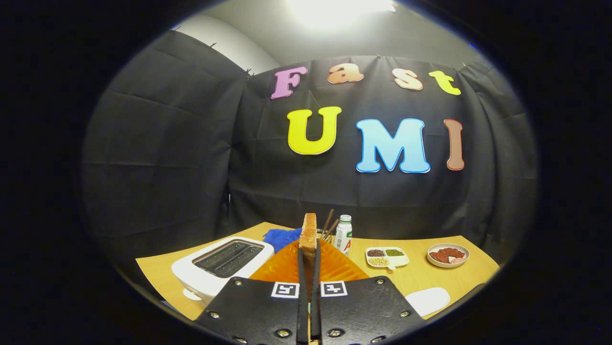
Question: What's the distance from my viewpoint to point x=221, y=97?
a) 3805 mm
b) 829 mm
c) 387 mm
d) 1777 mm
Answer: b) 829 mm

Question: What's the distance from my viewpoint to the blue cloth at x=282, y=236?
a) 758 mm
b) 519 mm
Answer: b) 519 mm

Question: What's the distance from my viewpoint to point x=309, y=94?
a) 836 mm
b) 432 mm
Answer: a) 836 mm

Question: What's the distance from my viewpoint to point x=347, y=86?
a) 228 mm
b) 751 mm
c) 413 mm
Answer: b) 751 mm

Question: What's the distance from my viewpoint to the white bottle at x=343, y=235?
a) 448 mm
b) 302 mm
Answer: a) 448 mm

Question: What's the distance from my viewpoint to the toaster at x=217, y=268?
a) 89 mm
b) 183 mm
c) 781 mm
d) 379 mm
Answer: b) 183 mm

Question: How much further from the lens than the table at x=416, y=275 is the small divided dish at x=387, y=257?
a) 222 mm
b) 140 mm
Answer: b) 140 mm

Question: Which would the camera see as farther away: point x=180, y=198 or point x=261, y=68?
a) point x=180, y=198
b) point x=261, y=68
Answer: b) point x=261, y=68

